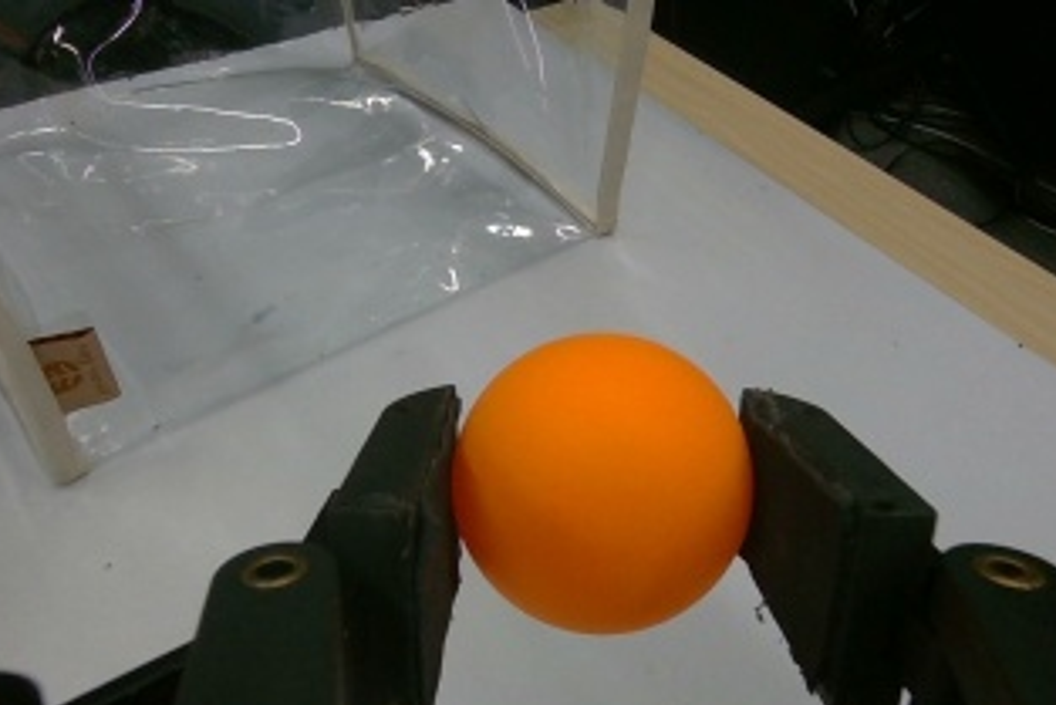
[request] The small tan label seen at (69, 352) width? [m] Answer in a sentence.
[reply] A gripper closing on the small tan label seen at (69, 352) needs an opening of about 0.018 metres.
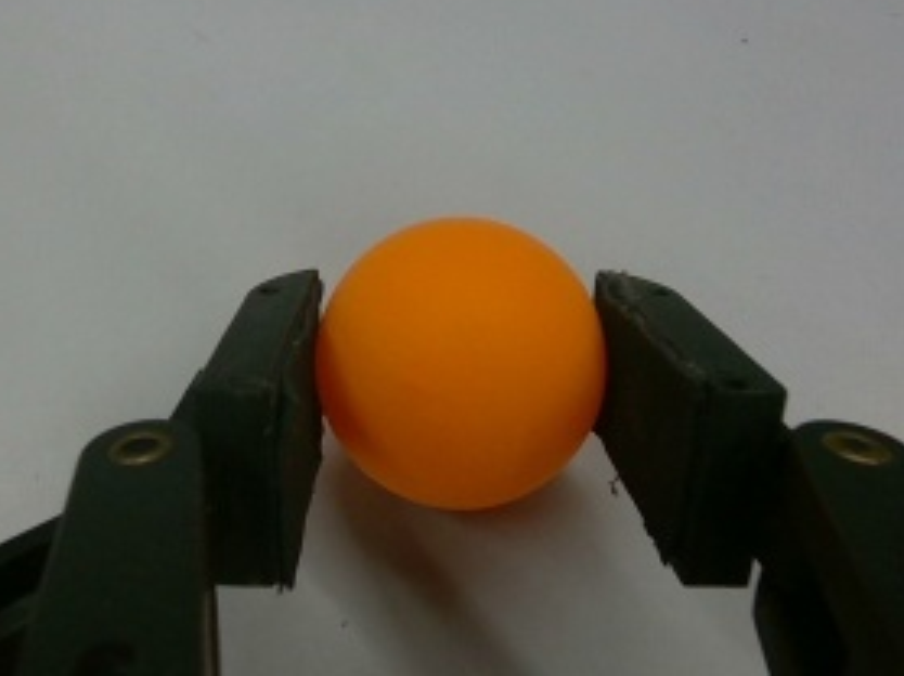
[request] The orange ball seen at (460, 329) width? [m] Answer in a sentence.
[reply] A gripper closing on the orange ball seen at (460, 329) needs an opening of about 0.032 metres.
